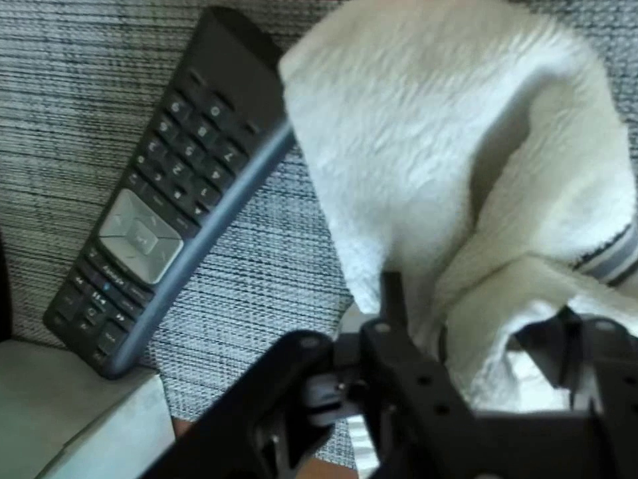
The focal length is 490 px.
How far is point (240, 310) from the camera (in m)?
0.247
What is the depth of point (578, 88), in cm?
13.6
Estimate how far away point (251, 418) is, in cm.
9.2
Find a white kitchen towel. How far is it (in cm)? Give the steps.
Pixel: (430, 159)
Edge pixels: (334, 247), (628, 144)
Size in the image = √((628 - 334)² + (247 - 144)²) = 312 px
Actual size ≈ 9.4 cm
Depth = focal length · actual size / size in the image = 490 · 9.4 / 312 = 14.8 cm
